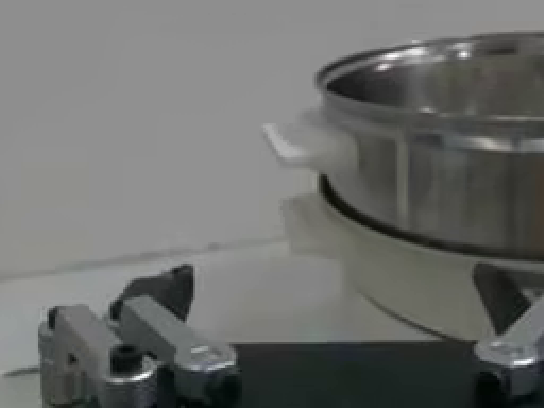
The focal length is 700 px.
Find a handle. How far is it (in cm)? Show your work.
Location: (309, 145)
Edge pixels: (277, 154), (346, 134)
Span in pixels = √((346 - 277)² + (154 - 134)²) = 72 px
True span ≈ 4.2 cm
Distance = focal length · true span / span in pixels = 700 · 4.2 / 72 = 40.8 cm
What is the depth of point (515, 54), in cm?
56.2
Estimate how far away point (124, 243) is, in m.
0.736
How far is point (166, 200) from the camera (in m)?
0.734
